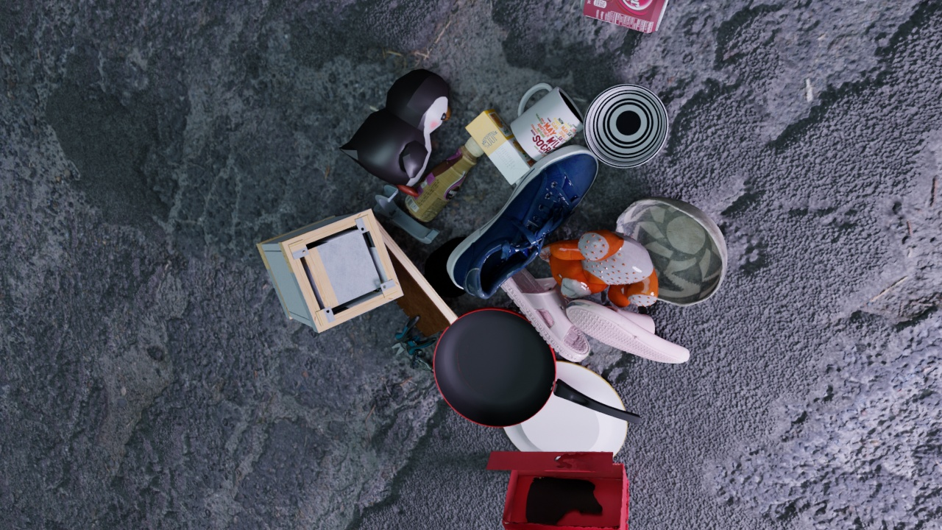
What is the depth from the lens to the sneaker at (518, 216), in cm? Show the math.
Edge pixels: (591, 151), (461, 288)
True size across the view ~ 28.4 cm
Size in the image = sqrt((591 - 461)**2 + (288 - 151)**2) = 189 px
Focal length ~ 680 px
Distance = focal length * true size / size in the image = 680 * 28.4 / 189 = 102.2 cm
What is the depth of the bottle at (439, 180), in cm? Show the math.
Edge pixels: (478, 144), (412, 216)
True size across the view ~ 16.1 cm
Size in the image = sqrt((478 - 412)**2 + (216 - 144)**2) = 98 px
Distance = focal length * true size / size in the image = 680 * 16.1 / 98 = 111.7 cm
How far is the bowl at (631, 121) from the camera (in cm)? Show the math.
Edge pixels: (583, 126), (668, 126)
True size across the view ~ 12.7 cm
Size in the image = 668 - 583 = 85 px
Distance = focal length * true size / size in the image = 680 * 12.7 / 85 = 101.6 cm
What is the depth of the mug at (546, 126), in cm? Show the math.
Edge pixels: (515, 139), (571, 99)
True size across the view ~ 10.6 cm
Size in the image = sqrt((571 - 515)**2 + (139 - 99)**2) = 69 px
Distance = focal length * true size / size in the image = 680 * 10.6 / 69 = 104.5 cm
